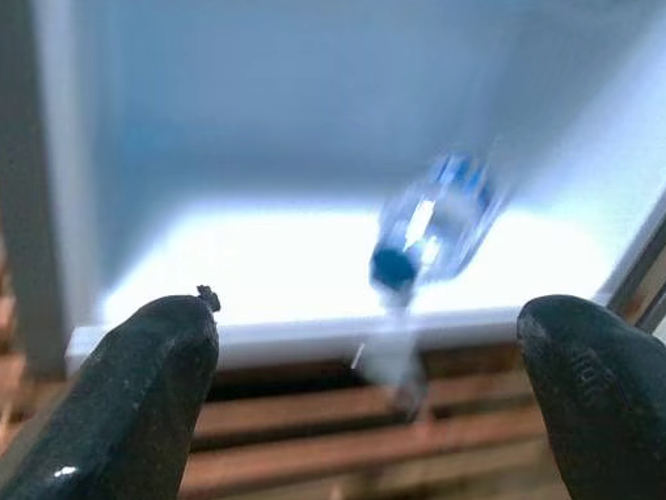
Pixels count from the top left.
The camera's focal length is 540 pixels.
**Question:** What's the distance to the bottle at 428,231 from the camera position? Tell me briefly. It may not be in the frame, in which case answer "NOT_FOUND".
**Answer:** The depth is 35.9 cm.

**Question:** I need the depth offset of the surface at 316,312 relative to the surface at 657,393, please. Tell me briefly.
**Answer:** Just about 24.9 cm.

